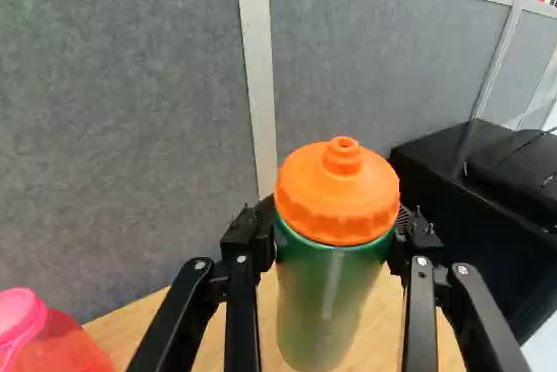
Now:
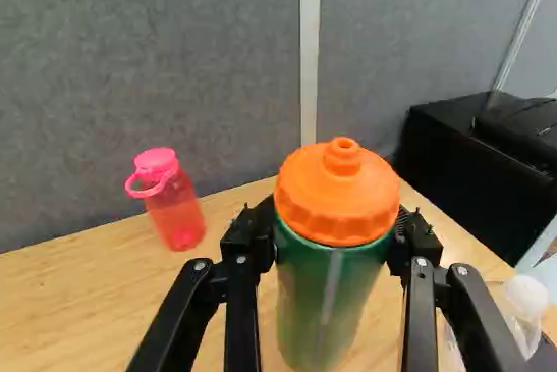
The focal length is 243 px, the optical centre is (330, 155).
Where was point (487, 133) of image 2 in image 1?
[480, 181]
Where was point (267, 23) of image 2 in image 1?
[195, 71]
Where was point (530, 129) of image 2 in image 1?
[531, 179]
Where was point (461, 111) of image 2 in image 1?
[447, 149]
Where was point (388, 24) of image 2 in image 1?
[360, 60]
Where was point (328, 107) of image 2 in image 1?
hidden
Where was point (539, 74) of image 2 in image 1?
[513, 96]
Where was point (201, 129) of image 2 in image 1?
[106, 220]
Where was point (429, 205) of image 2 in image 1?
hidden
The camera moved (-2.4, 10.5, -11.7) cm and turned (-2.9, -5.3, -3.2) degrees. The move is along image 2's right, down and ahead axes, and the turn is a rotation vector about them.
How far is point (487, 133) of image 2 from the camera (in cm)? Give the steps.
In image 1: (480, 181)
Lens distortion: small
Without the rotation = (480, 181) rotated by (2.9, 5.3, 3.2) degrees = (511, 179)
Parallax in y = 179 − 133 = 46 px
Pixels from centre = 179 − 155 = 24 px
Depth = (focal length × move down − pixels from centre × move ahead) ÷ parallax = (243 × 10.5 − 24 × (-11.7)) ÷ 46 = (2551.5 − (-280.8)) ÷ 46 = 2832.3 ÷ 46 = 61.6 cm
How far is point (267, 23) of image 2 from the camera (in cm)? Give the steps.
In image 1: (195, 71)
Lens distortion: small
Without the rotation = (195, 71) rotated by (2.9, 5.3, 3.2) degrees = (226, 54)
Parallax in x = 226 − 267 = -41 px
Pixels from centre = 226 − 330 = -104 px
Depth = (focal length × move right − pixels from centre × move ahead) ÷ parallax = (243 × (-2.4) − (-104) × (-11.7)) ÷ (-41) = (-583.2 − 1216.8) ÷ (-41) = -1800 ÷ (-41) = 43.9 cm
